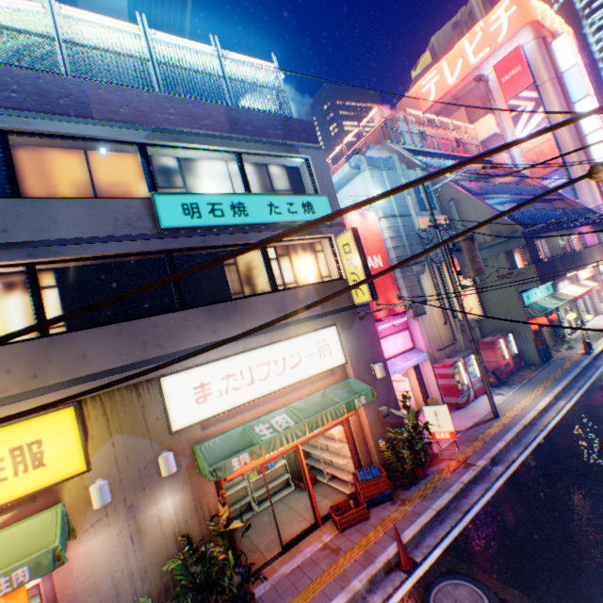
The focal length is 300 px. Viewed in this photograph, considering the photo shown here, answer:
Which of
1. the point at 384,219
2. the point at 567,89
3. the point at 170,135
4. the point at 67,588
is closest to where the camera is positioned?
the point at 67,588

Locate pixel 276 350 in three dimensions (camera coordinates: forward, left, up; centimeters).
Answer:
(871, 72, -143)

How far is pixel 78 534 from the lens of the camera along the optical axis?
232 inches

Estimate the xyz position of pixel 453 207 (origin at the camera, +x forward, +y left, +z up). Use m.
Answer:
(18.69, -9.43, 5.81)

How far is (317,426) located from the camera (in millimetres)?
7941

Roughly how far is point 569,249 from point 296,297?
26.6 metres

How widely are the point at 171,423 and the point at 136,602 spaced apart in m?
3.24

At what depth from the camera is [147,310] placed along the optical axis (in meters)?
7.70

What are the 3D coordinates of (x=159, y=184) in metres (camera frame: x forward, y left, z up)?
(8.51, 4.00, 3.31)

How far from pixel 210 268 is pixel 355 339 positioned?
5.19 metres

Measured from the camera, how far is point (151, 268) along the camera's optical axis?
26.1 feet

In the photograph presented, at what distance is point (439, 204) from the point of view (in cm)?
1772

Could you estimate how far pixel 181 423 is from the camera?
7.07m

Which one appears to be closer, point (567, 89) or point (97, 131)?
point (97, 131)

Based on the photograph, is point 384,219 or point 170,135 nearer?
point 170,135

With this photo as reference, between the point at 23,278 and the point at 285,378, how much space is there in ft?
21.6

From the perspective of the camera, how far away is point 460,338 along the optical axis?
16312mm

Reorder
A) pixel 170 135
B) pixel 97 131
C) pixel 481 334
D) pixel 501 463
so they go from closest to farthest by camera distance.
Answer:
pixel 97 131 < pixel 170 135 < pixel 501 463 < pixel 481 334

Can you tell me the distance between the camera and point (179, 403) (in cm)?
714

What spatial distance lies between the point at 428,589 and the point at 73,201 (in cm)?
1120

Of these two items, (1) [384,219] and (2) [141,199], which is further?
(1) [384,219]

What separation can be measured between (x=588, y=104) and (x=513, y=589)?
4172 cm

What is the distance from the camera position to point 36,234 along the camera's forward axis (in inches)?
249
